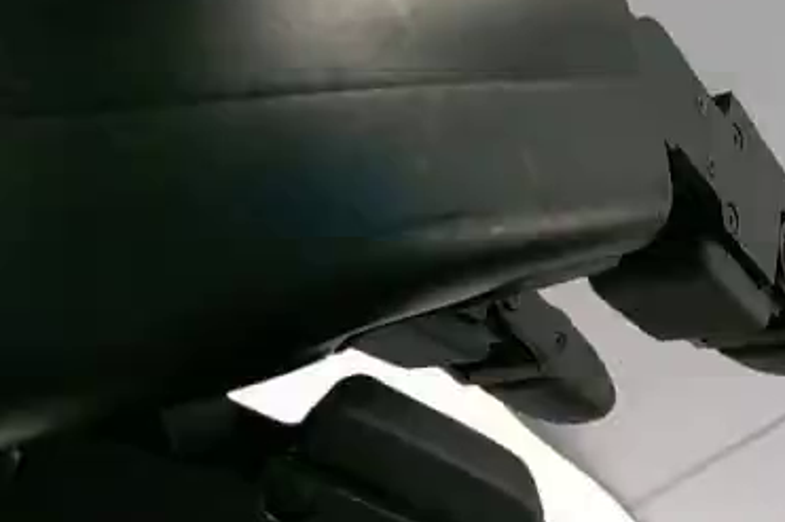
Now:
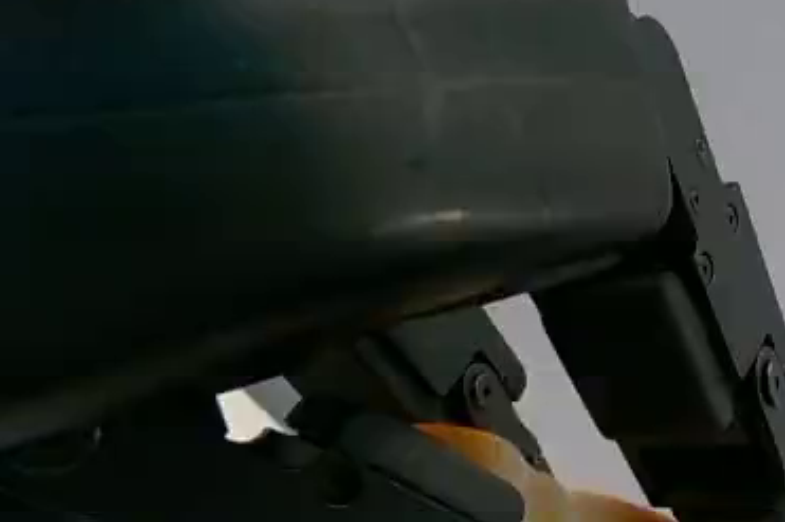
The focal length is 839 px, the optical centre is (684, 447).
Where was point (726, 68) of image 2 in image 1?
out of view
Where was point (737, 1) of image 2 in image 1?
out of view
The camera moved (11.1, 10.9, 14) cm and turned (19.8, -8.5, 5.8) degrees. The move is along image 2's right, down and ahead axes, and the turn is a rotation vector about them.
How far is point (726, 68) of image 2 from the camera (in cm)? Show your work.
Match in image 1: out of view, so can't triangulate
Estimated depth ≈ 39.3 cm
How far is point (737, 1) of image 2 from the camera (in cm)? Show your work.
Match in image 1: out of view, so can't triangulate
Estimated depth ≈ 38.7 cm
